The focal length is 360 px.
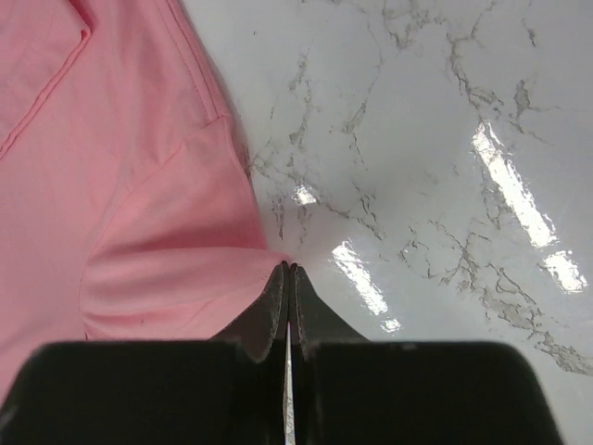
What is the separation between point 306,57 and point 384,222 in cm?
8.5

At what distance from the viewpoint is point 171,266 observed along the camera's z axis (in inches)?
8.80

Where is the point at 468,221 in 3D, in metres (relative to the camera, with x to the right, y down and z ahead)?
(0.078, -0.001, 0.161)

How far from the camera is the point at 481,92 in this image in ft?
0.473

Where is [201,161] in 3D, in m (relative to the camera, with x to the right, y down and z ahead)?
(-0.051, -0.033, 0.197)

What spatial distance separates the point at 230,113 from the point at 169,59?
42 millimetres

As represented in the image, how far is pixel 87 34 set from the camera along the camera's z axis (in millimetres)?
195

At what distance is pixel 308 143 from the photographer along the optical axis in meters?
0.176

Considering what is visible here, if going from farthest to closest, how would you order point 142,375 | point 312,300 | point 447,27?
point 447,27
point 312,300
point 142,375

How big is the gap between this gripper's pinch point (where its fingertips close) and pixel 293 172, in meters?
0.058

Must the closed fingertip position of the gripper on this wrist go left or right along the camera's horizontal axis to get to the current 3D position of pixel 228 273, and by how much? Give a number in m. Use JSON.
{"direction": "left", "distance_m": 0.037}

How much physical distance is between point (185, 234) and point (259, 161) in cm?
6.7

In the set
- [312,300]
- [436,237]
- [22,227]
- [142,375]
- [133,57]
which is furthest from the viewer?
[22,227]

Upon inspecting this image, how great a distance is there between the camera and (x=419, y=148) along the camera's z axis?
15.9cm

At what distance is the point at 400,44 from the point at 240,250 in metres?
0.129

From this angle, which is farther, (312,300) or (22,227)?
(22,227)

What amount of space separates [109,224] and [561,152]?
0.825ft

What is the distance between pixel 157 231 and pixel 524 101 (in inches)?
7.85

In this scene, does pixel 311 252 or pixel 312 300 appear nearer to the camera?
pixel 312 300

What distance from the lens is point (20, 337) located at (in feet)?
1.068

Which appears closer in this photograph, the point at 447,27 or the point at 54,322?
the point at 447,27

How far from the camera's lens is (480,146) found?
0.493 feet

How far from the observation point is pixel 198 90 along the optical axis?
0.184m

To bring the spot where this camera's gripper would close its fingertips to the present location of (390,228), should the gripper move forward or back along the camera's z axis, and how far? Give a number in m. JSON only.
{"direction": "forward", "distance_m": 0.026}

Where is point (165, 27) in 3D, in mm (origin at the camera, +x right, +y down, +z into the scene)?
(-65, -99, 180)

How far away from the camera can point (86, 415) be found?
0.099 feet

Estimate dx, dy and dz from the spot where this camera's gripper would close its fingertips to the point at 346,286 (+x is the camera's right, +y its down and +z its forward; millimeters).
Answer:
(30, 13, 44)
